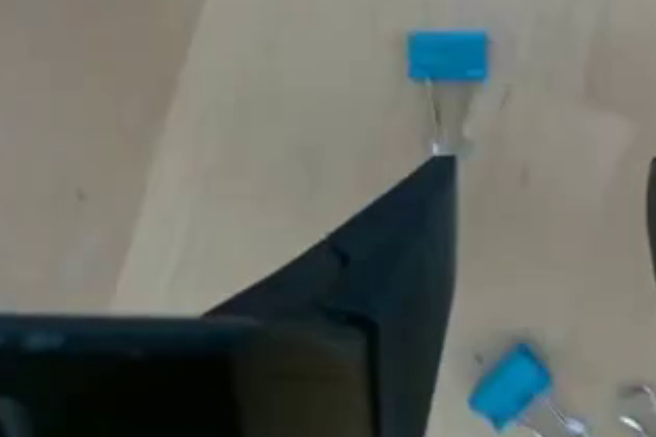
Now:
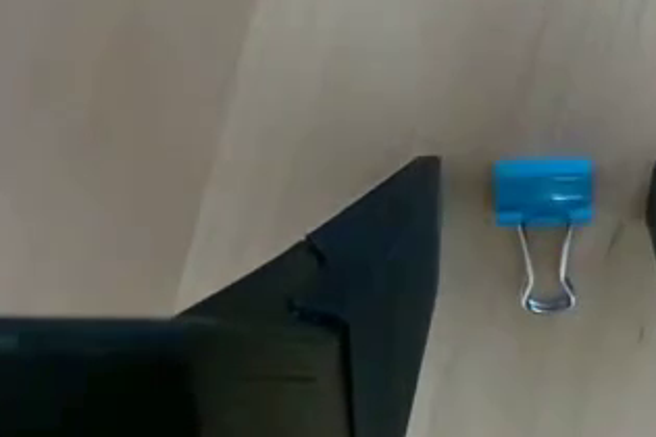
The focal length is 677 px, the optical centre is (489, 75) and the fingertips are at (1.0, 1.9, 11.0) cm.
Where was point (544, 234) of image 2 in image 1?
[449, 91]
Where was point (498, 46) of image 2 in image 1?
out of view
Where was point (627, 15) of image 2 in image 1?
out of view
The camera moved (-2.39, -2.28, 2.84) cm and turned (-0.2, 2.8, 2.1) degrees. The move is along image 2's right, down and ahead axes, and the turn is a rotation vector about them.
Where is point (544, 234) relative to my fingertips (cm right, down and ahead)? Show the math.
Same point in image 1: (449, 91)
Lens distortion: small
Corrected for the turn = (449, 91) rotated by (0.2, -2.8, -2.1) degrees = (416, 91)
Shift in y = 91 - 234 = -143 px
Pixels from centre = 91 - 75 = 16 px
Depth = (focal length * move down - pixels from centre * move ahead) / shift = (677 * (-2.28) - 16 * 2.84) / (-143) = (-1543.56 - 45.44) / (-143) = -1589 / (-143) = 11.1 cm
Right of the camera = (x - centre x) * depth / focal length = (544 - 489) * 11.1 / 677 = 0.9 cm
Down from the camera = (y - centre y) * depth / focal length = (234 - 75) * 11.1 / 677 = 2.6 cm
Offset = (right, down, depth) - fingertips = (0.9, 2.6, 11.1) - (1.0, 1.9, 11.0) = (-0.1, 0.7, 0.1) cm
If I closed now, would that point be between the fingertips? yes
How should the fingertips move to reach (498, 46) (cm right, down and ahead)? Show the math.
Same point in image 1: out of view, so can't triangulate
Depth ~ 11.1 cm
Right of the camera = (x - centre x) * depth / focal length = (498 - 489) * 11.1 / 677 = 0.1 cm
Down from the camera = (y - centre y) * depth / focal length = (46 - 75) * 11.1 / 677 = -0.5 cm
Offset = (right, down, depth) - fingertips = (0.1, -0.5, 11.1) - (1.0, 1.9, 11.0) = (-0.9, -2.4, 0.1) cm
If I closed now, would that point be between the fingertips? no
